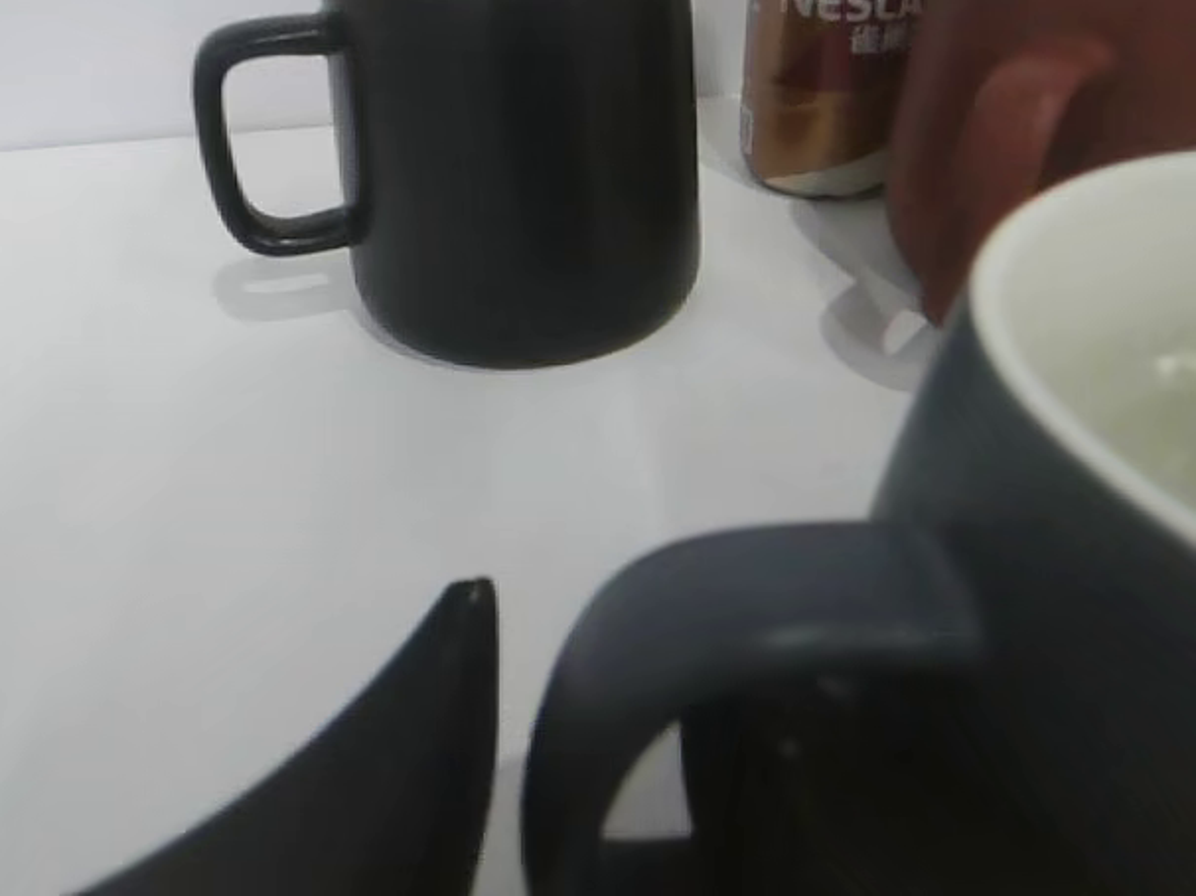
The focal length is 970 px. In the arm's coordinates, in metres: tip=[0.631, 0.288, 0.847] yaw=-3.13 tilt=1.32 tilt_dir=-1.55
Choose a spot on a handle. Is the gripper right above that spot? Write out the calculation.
Handle: at (743, 598)
Going straight down, the gripper lands at: (588, 788)
Error right in the image ≈ 0.013 m
Error up in the image ≈ -0.020 m, ignoring height (the point only appears above the landing spot because of the viewpoint)
Image right, in the arm's axes = (cos(yaw), sin(yaw)) = (cos(-3.13), sin(-3.13)) = (-1.000, -0.012)
Image up, in the arm's axes = (-sin(yaw), cos(yaw)) = (0.012, -1.000)
Move = error right × image right + error up × image up = 0.013 × (-1.000, -0.012) + (-0.020) × (0.012, -1.000) = (-0.013, 0.020) m
New position = tip + move = (0.631, 0.288) + (-0.013, 0.020) = (0.618, 0.308) m
Length of the move = √((-0.013)² + 0.020²) = 0.024 m
Lined up (within 0.02 m)? 0.024 ≥ 0.02, so no
